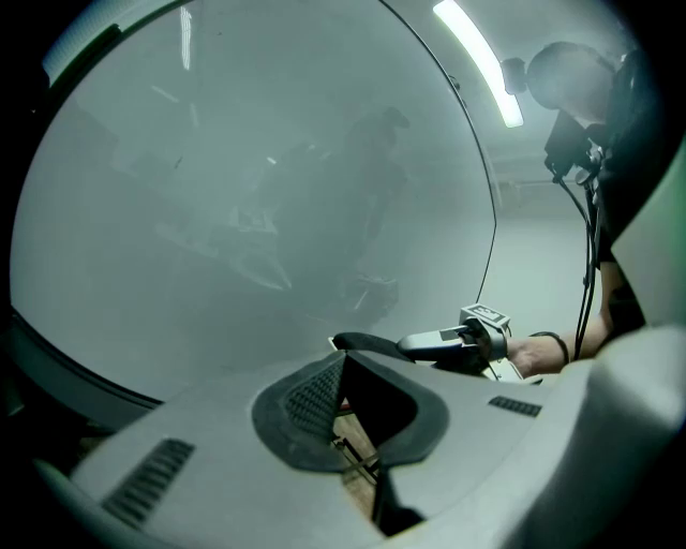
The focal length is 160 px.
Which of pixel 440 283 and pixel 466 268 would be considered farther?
pixel 466 268

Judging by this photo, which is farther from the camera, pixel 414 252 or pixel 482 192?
pixel 482 192

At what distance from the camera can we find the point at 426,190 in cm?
21.2

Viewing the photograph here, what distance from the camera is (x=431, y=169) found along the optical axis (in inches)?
8.34

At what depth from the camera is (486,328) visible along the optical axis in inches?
6.52

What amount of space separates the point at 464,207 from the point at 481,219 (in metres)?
0.138

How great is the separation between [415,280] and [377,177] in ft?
0.514

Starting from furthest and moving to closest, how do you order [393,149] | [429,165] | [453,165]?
[453,165], [429,165], [393,149]

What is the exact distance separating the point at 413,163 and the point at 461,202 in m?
0.182

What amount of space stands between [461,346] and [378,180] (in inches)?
8.92

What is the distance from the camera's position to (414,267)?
0.228m

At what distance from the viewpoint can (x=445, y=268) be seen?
28.5 cm

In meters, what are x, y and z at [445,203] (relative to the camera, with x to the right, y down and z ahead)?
(0.182, -0.125, 0.248)

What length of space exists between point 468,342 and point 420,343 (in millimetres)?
85

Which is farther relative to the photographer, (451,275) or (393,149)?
(451,275)

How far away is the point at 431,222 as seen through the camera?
23.2 centimetres

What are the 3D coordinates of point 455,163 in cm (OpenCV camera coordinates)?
(22.5, -22.1, 25.1)

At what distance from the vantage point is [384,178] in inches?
6.61

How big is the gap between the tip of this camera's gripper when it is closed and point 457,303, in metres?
0.378

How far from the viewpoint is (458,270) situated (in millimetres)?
324

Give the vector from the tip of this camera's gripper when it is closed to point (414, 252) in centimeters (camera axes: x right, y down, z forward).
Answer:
(9.4, -8.3, 11.1)

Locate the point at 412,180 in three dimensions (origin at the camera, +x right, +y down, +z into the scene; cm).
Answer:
(9.3, -12.5, 19.2)

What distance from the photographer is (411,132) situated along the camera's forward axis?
6.92 inches

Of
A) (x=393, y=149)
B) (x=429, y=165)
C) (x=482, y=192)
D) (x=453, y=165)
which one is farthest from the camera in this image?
(x=482, y=192)

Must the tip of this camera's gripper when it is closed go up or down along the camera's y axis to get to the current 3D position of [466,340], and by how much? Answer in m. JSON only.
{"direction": "down", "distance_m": 0.038}

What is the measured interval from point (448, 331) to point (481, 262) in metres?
0.387
